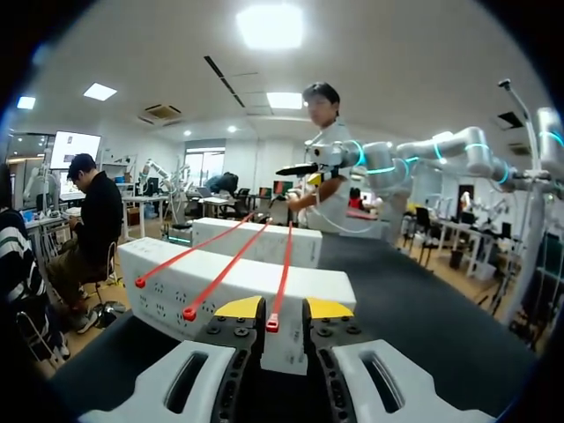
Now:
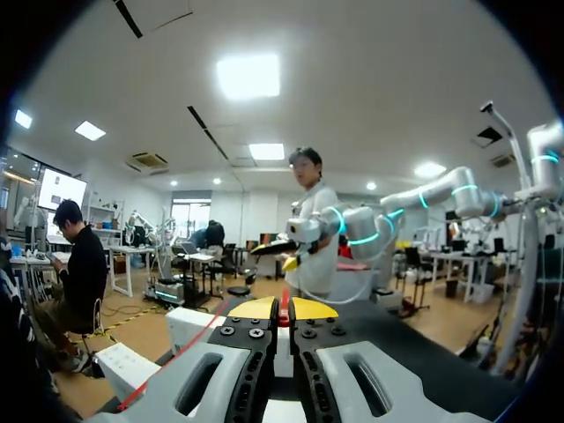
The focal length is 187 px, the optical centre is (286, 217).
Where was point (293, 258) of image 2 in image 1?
[317, 175]
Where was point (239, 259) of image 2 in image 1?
[252, 205]
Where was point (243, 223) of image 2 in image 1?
[257, 170]
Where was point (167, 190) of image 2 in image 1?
[181, 141]
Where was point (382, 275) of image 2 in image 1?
[392, 229]
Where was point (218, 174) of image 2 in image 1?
[234, 123]
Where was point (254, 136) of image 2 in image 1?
[272, 84]
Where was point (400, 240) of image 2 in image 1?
[412, 201]
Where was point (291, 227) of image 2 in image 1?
[315, 151]
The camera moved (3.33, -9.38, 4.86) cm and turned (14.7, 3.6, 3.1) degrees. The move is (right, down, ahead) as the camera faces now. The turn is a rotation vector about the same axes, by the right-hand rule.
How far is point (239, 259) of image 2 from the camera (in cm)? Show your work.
Match in image 1: (252, 205)
Lens distortion: small
Corrected for the turn = (252, 205) rotated by (-14.7, -3.6, -3.1) degrees = (240, 256)
Shift in y = 256 - 259 = -3 px, too small to triangulate
Estimated depth ~ 487.9 cm
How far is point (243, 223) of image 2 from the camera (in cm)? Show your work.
Match in image 1: (257, 170)
Lens distortion: small
Corrected for the turn = (257, 170) rotated by (-14.7, -3.6, -3.1) degrees = (245, 221)
Shift in x = 245 - 243 = 2 px, too small to triangulate
Estimated depth ~ 505.3 cm
